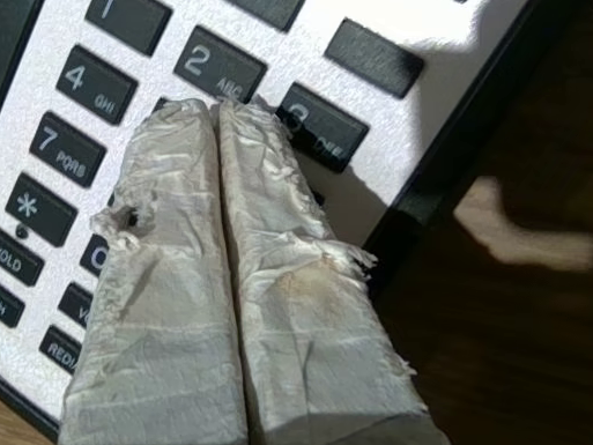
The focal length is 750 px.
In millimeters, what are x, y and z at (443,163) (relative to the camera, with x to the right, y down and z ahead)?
(22, -10, 125)

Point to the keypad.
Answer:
(214, 16)

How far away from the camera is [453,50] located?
0.120 meters

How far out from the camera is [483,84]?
0.120 m

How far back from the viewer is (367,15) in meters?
0.120

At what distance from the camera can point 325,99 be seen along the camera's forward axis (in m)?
0.125

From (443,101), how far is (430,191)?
15mm

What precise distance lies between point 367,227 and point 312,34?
3.3 cm

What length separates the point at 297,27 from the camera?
0.403 ft

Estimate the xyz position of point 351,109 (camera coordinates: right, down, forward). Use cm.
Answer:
(0.8, -1.9, 12.5)

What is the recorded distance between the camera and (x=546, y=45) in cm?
11.7

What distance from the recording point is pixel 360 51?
0.401 ft

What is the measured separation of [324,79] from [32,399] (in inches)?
3.71

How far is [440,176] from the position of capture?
0.411 ft
